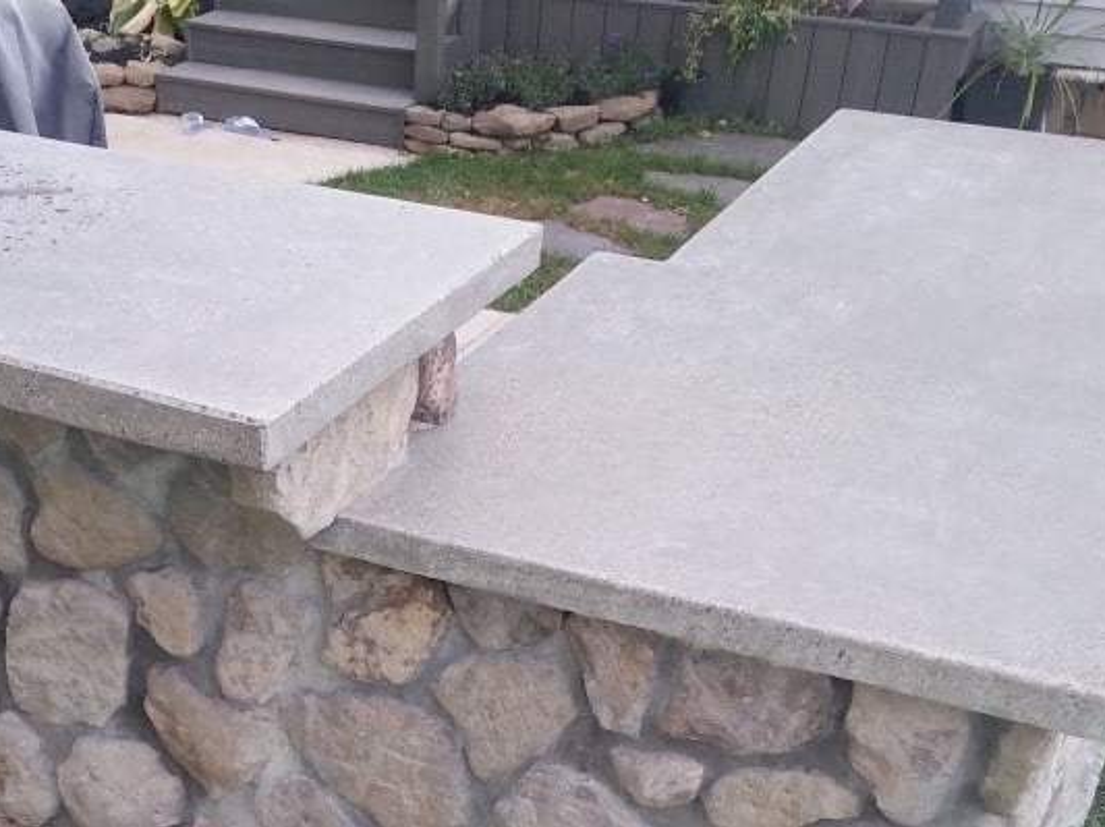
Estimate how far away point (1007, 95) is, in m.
6.086
